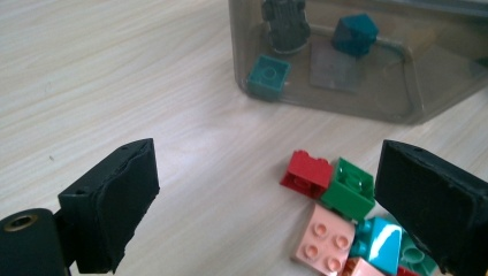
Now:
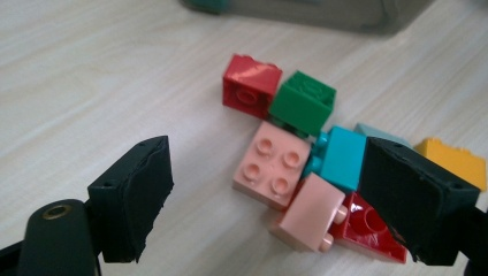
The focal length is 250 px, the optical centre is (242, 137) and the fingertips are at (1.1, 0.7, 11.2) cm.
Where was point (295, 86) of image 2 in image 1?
[342, 179]
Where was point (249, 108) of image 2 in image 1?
[302, 190]
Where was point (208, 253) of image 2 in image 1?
out of view
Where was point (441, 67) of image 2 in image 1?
[462, 153]
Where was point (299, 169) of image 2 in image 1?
[347, 250]
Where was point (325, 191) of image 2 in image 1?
[372, 275]
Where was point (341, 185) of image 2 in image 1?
[385, 271]
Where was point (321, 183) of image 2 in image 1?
[368, 267]
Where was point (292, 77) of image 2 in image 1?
[338, 167]
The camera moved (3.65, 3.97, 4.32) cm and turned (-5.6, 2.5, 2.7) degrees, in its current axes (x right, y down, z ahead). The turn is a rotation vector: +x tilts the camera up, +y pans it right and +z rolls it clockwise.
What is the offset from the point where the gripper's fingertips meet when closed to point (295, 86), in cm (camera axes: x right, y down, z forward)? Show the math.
In image 1: (342, 179)
Lens distortion: small
Without the rotation = (342, 179) rotated by (5.6, -2.5, -2.7) degrees = (330, 149)
Parallax in y = 149 - 86 = 63 px
Pixels from centre = 149 - 137 = 12 px
Depth = (focal length * move down - pixels from centre * move ahead) / parallax = (250 * 3.97 - 12 * 4.32) / 63 = (992.5 - 51.84) / 63 = 940.66 / 63 = 14.9 cm
Right of the camera = (x - centre x) * depth / focal length = (295 - 242) * 14.9 / 250 = 3.2 cm
Down from the camera = (y - centre y) * depth / focal length = (86 - 137) * 14.9 / 250 = -3.0 cm
From the fingertips = (right, down, depth) - fingertips = (3.2, -3.0, 14.9) - (1.1, 0.7, 11.2) = (2.1, -3.7, 3.7) cm
Between the fingers? no
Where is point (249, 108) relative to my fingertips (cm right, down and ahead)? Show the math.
In image 1: (302, 190)
Lens distortion: small
Without the rotation = (302, 190) rotated by (5.6, -2.5, -2.7) degrees = (292, 162)
Parallax in y = 162 - 108 = 54 px
Pixels from centre = 162 - 137 = 25 px
Depth = (focal length * move down - pixels from centre * move ahead) / parallax = (250 * 3.97 - 25 * 4.32) / 54 = (992.5 - 108) / 54 = 884.5 / 54 = 16.4 cm
Right of the camera = (x - centre x) * depth / focal length = (249 - 242) * 16.4 / 250 = 0.5 cm
Down from the camera = (y - centre y) * depth / focal length = (108 - 137) * 16.4 / 250 = -1.9 cm
From the fingertips = (right, down, depth) - fingertips = (0.5, -1.9, 16.4) - (1.1, 0.7, 11.2) = (-0.6, -2.6, 5.2) cm
Between the fingers? no
